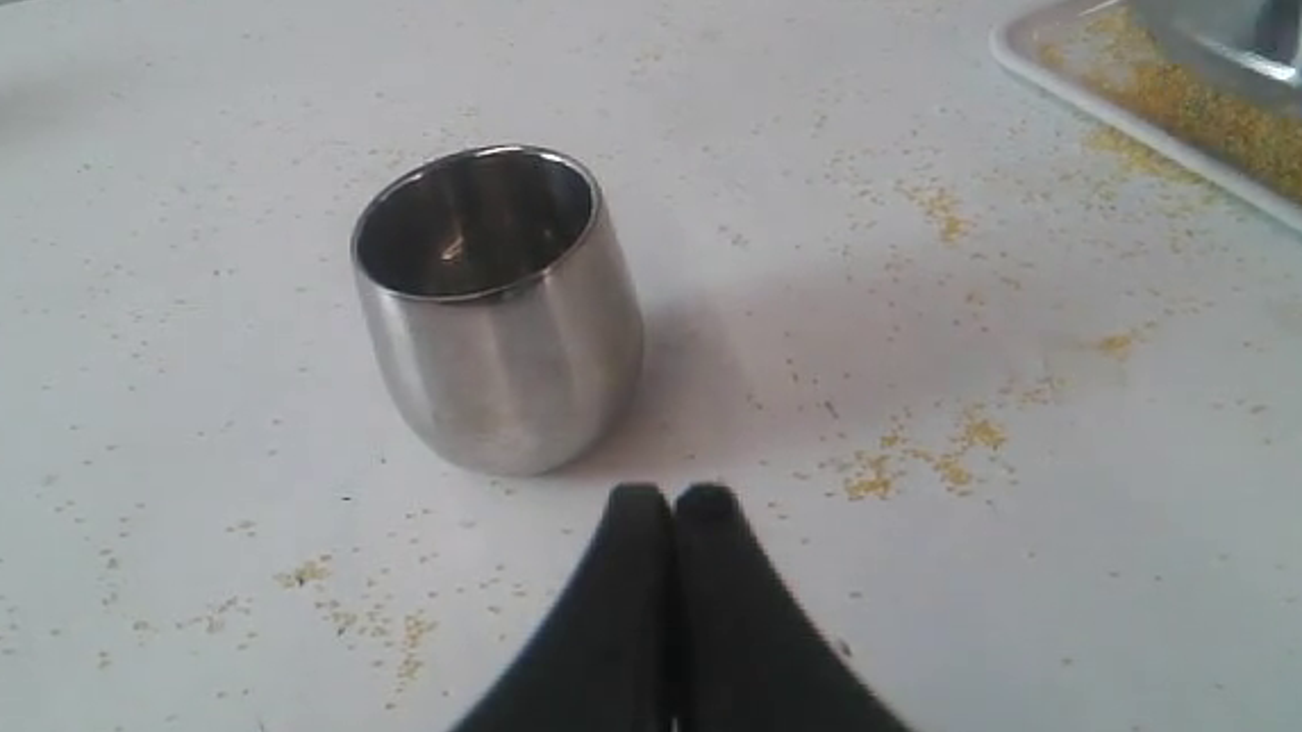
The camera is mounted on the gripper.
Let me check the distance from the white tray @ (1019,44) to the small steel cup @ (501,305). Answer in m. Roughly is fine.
0.29m
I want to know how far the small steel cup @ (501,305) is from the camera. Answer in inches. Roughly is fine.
11in
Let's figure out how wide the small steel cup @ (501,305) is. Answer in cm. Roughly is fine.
7cm
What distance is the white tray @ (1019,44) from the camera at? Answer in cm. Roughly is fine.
46cm
